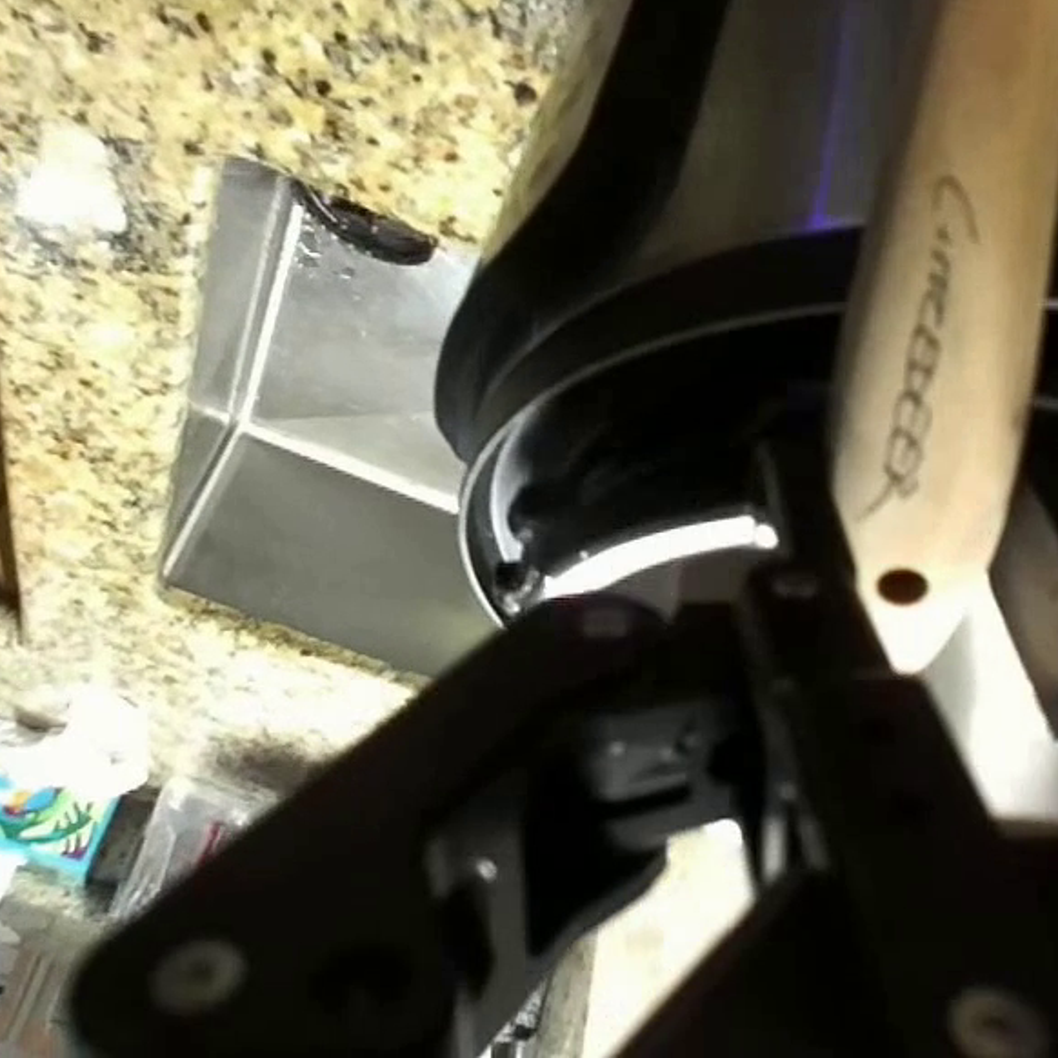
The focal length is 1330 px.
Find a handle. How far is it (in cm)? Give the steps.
Location: (940, 333)
Endpoints: (880, 190), (1056, 217)
Size in the image = √((1056 - 880)² + (217 - 190)²) = 178 px
Actual size ≈ 1.9 cm
Depth = focal length · actual size / size in the image = 1330 · 1.9 / 178 = 14.2 cm
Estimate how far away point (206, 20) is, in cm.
44.1
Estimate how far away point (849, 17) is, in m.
0.232
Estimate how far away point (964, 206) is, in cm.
14.2
